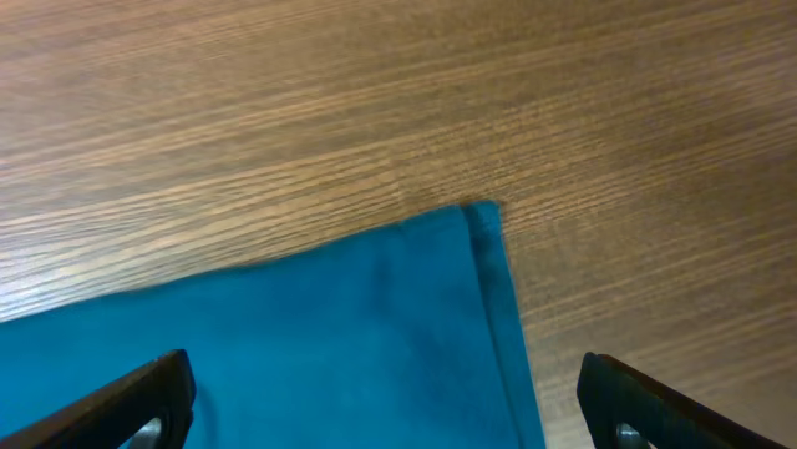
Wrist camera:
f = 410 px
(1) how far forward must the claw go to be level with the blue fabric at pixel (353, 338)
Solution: 0.060 meters forward.
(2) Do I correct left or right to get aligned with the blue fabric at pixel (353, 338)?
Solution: left
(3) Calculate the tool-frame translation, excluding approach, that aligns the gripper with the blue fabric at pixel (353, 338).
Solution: 0.017 meters left, 0.041 meters down.
